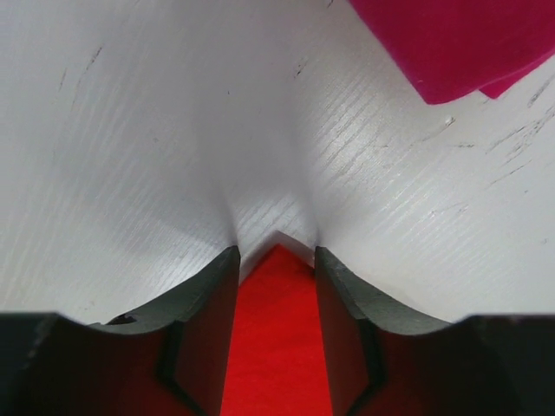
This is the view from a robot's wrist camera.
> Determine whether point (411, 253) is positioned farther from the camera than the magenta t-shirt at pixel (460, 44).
yes
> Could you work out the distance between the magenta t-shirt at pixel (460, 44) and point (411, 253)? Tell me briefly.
approx 0.10 metres
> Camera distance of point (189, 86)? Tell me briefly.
It's 0.11 metres away.
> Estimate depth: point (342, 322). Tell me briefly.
The depth is 0.07 metres.
